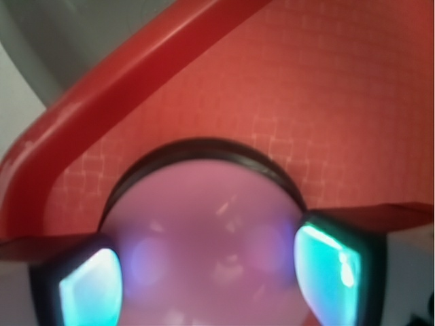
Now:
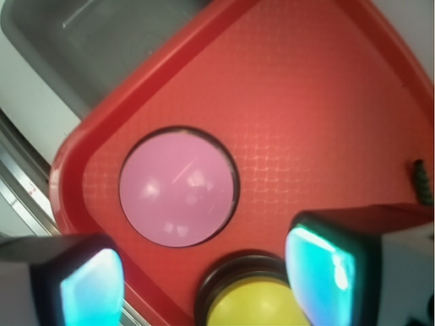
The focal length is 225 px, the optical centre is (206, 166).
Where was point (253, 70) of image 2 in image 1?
[357, 44]
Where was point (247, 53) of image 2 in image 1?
[348, 14]
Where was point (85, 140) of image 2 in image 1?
[45, 149]
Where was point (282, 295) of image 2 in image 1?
out of view
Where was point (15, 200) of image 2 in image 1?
out of view
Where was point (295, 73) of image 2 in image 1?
[420, 62]
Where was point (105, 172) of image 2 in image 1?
[82, 202]
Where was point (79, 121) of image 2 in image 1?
[47, 109]
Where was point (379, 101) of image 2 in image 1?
out of view
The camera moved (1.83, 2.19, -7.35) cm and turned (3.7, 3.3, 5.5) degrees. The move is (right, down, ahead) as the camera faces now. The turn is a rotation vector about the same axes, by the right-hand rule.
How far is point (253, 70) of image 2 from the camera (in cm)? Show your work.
In image 1: (357, 44)
Lens distortion: too large to triangulate
Estimated depth ~ 17.0 cm
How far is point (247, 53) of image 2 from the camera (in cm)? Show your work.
In image 1: (348, 14)
Lens distortion: too large to triangulate
Estimated depth ~ 17.0 cm
